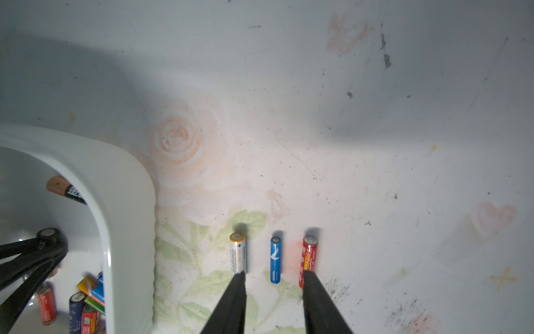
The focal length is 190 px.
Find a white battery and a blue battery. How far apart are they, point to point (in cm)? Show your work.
White battery: pixel (238, 245), depth ~ 17.0 cm
Blue battery: pixel (275, 240), depth ~ 17.5 cm
Difference in the image plane ~ 3.4 cm
Depth difference = 17.5 - 17.0 = 0.5 cm
Distance = sqrt(difference in the image plane**2 + depth difference**2) = sqrt(3.4**2 + 0.5**2) = 3.4 cm
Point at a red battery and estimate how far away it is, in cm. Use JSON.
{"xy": [310, 241], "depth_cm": 17.2}
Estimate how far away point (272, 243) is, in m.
0.174
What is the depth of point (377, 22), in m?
0.133
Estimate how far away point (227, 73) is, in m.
0.146
